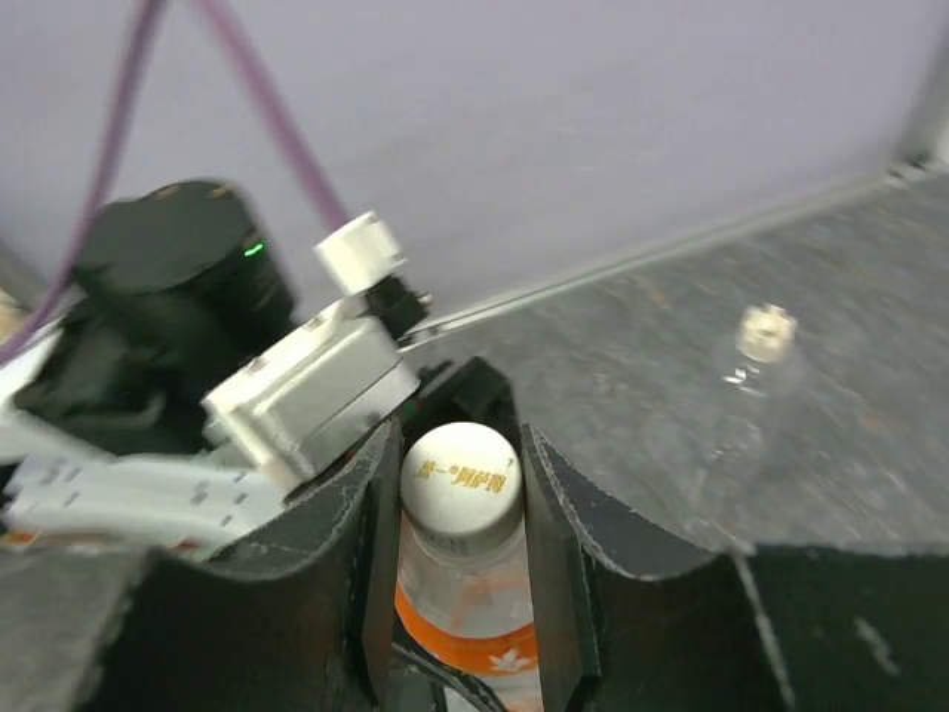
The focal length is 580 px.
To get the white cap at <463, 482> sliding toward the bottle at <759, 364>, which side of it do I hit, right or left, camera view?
Left

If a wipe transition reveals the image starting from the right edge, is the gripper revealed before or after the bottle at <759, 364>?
After

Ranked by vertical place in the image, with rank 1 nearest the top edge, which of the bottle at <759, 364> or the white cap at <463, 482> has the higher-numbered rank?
The white cap

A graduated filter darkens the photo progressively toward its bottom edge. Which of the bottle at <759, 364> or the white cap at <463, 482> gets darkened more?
The white cap

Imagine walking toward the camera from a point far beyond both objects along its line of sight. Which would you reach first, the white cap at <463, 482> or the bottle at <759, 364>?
The bottle

